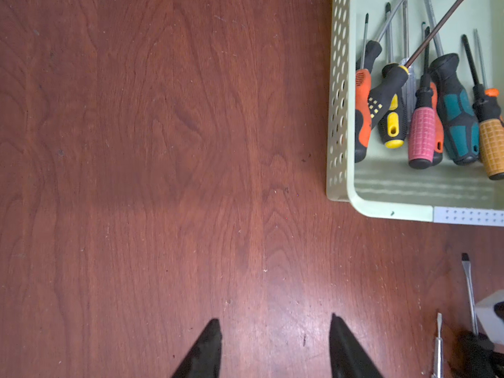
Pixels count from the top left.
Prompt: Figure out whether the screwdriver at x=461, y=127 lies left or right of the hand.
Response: right

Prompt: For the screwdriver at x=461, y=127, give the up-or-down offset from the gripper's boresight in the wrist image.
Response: up: 0.024 meters

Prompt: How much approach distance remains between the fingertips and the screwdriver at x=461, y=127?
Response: 0.183 meters

